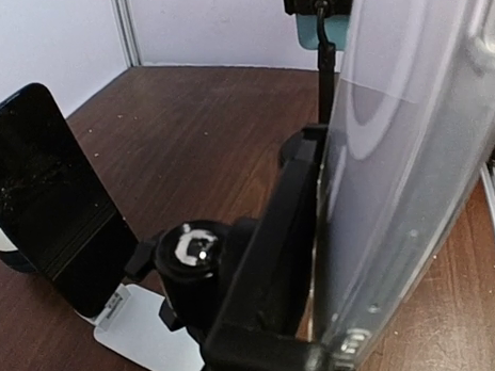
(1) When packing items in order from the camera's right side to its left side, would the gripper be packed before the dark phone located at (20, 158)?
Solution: Yes.
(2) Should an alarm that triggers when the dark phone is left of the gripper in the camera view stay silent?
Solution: No.
